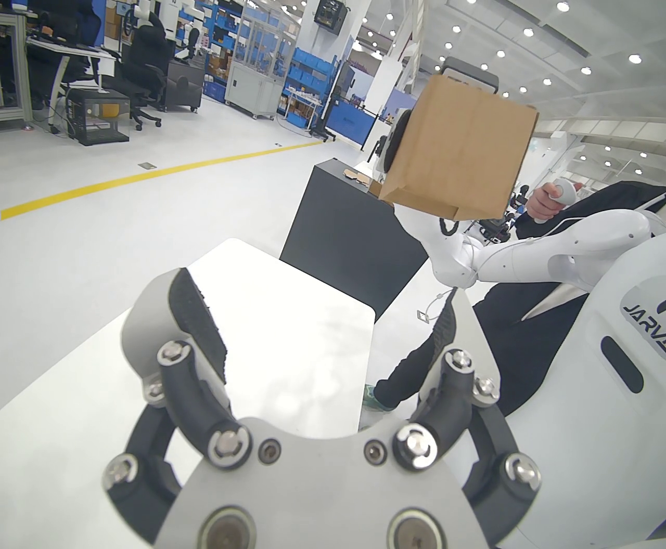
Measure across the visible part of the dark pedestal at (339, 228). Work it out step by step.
Real size ≈ 70.8 cm
Edges: (300, 203), (412, 275)
Size in pixels = sqrt((412 - 300)^2 + (275 - 203)^2) = 133 px
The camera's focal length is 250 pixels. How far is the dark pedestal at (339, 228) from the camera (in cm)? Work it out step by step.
Distance = focal length * real size / size in pixels = 250 * 70.8 / 133 = 133.1 cm
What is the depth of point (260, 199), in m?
2.620
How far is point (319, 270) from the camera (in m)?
1.476
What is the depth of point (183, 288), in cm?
9.5
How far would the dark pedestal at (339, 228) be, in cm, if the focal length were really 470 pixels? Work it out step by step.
Distance = focal length * real size / size in pixels = 470 * 70.8 / 133 = 250.2 cm
